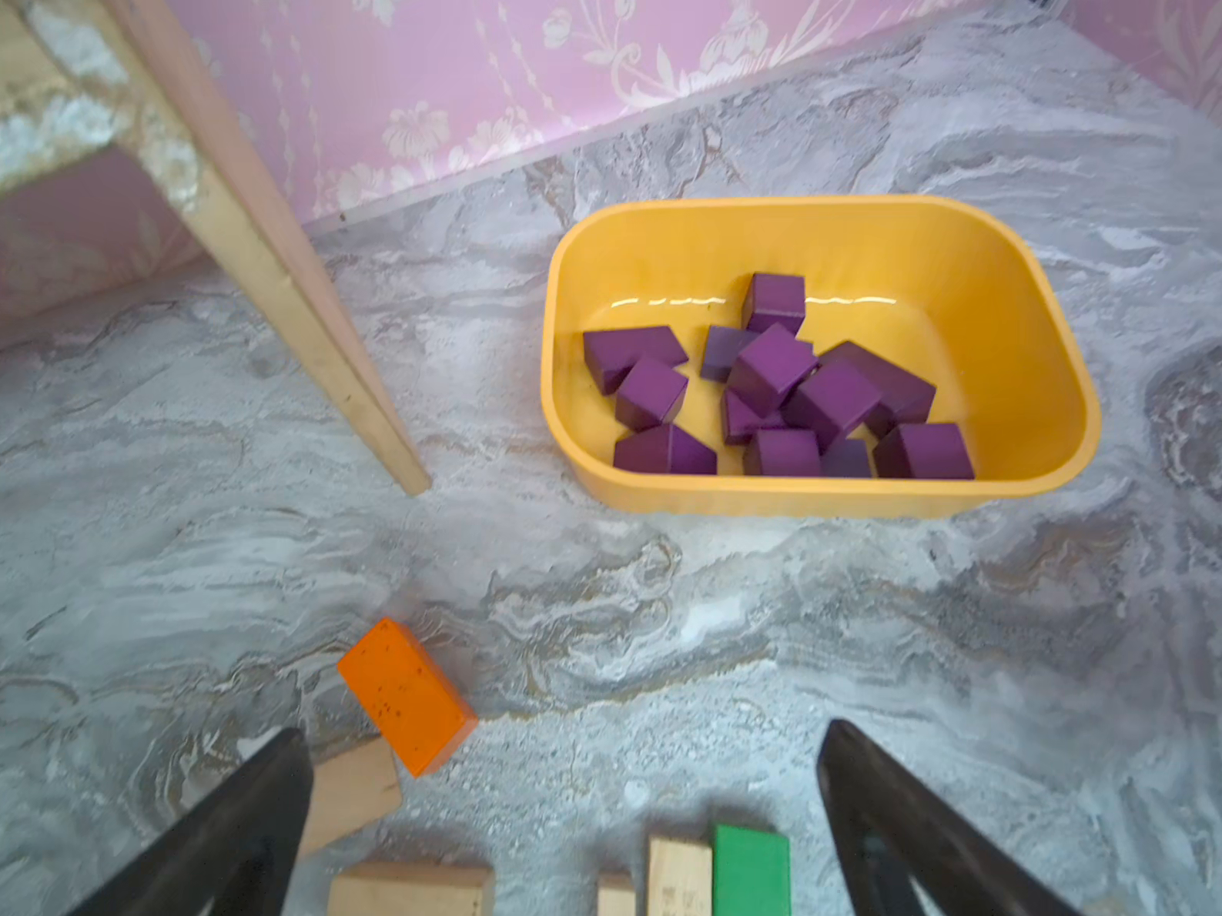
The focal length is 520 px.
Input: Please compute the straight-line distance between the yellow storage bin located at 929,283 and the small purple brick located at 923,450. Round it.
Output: around 11 cm
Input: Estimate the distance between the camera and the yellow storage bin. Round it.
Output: around 31 cm
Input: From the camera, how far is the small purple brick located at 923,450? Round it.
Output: around 26 cm
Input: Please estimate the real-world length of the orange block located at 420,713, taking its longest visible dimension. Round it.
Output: around 6 cm
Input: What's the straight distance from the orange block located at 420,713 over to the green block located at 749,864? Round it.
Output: around 14 cm
